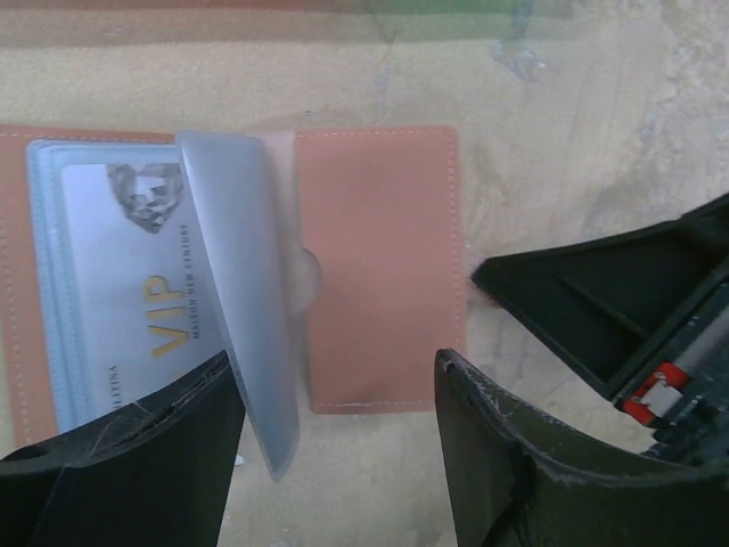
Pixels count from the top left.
Input: From where this photo was taken, how far away is the surface at 30,331? Answer in inches. Format: JSON
Output: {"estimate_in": 6}
Input: Guess how far the surface at 123,521 is from the lens. Answer in inches. Format: JSON
Output: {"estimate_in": 3}
Input: How far into the scene is the surface at 527,452, counting from the camera? Answer in inches. Format: JSON
Output: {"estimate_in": 3}
Input: what depth is the surface at 669,400 at
Answer in inches. Format: JSON
Output: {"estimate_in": 6}
Input: At what distance from the camera does the surface at 300,349 appear? Answer in inches. Format: JSON
Output: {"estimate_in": 7}
